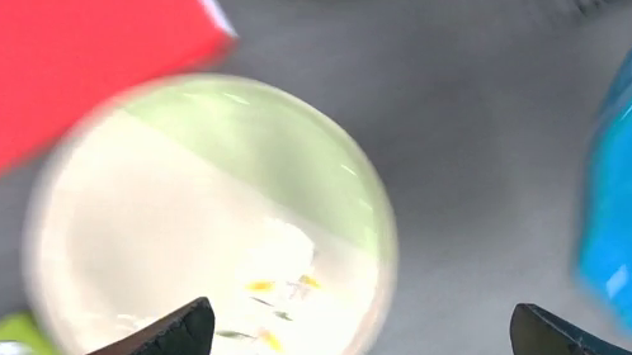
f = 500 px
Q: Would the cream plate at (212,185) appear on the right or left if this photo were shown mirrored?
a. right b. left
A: a
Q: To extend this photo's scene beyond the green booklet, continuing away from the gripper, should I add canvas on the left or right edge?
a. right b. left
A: b
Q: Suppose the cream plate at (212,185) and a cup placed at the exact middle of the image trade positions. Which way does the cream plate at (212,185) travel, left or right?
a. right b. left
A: a
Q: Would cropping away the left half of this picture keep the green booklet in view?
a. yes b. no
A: b
